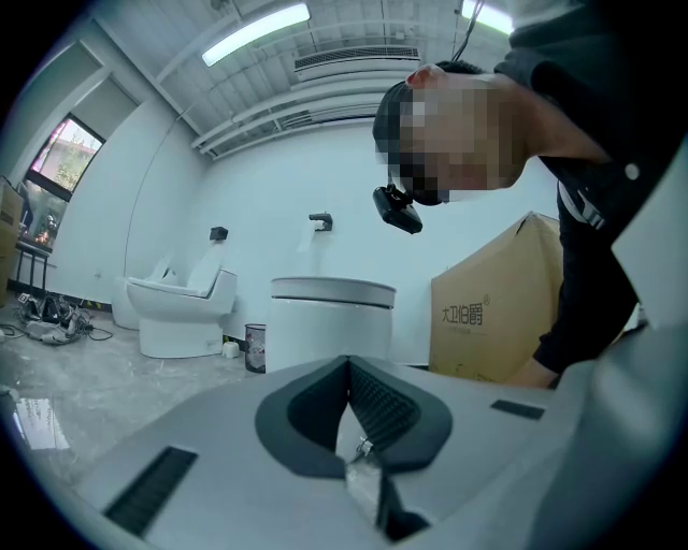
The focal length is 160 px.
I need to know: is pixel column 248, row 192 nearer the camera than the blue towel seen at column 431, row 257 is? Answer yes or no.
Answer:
This photo doesn't show any blue towel.
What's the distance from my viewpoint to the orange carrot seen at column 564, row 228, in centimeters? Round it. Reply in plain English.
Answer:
This image doesn't seem to have an orange carrot in it.
